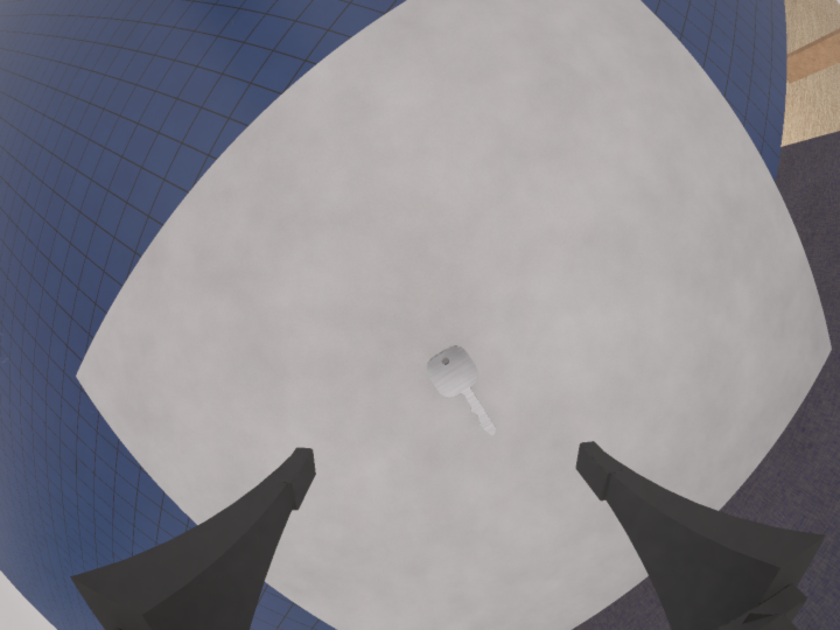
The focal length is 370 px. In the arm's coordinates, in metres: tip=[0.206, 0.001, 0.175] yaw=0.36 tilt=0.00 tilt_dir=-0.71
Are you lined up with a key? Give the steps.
Key: pixel (457, 379)
Where the gripper would land: (438, 392)
Gap right in the image ≈ 0.010 m
Gap up in the image ≈ 0.008 m
Image right, in the arm's axes = (cos(yaw), sin(yaw)) = (cos(0.36), sin(0.36)) = (0.936, 0.352)
Image up, in the arm's axes = (-sin(yaw), cos(yaw)) = (-0.352, 0.936)
Move = gap right × image right + gap up × image up = 0.010 × (0.936, 0.352) + 0.008 × (-0.352, 0.936) = (0.007, 0.011) m
Goal = tip + move = (0.206, 0.001) + (0.007, 0.011) = (0.213, 0.012) m
Distance to move = √(0.007² + 0.011²) = 0.013 m
Lined up (within 0.02 m)? 0.013 < 0.02, so yes
